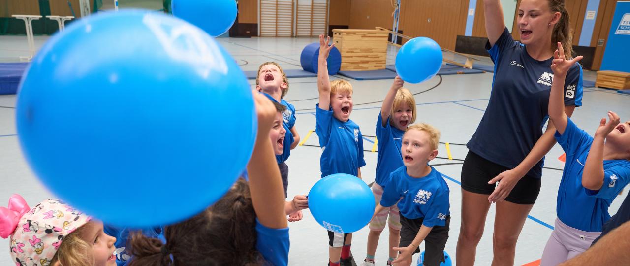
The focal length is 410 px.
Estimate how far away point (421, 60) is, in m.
2.330
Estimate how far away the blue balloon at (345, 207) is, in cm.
162.3
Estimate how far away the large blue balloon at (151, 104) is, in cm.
56.5
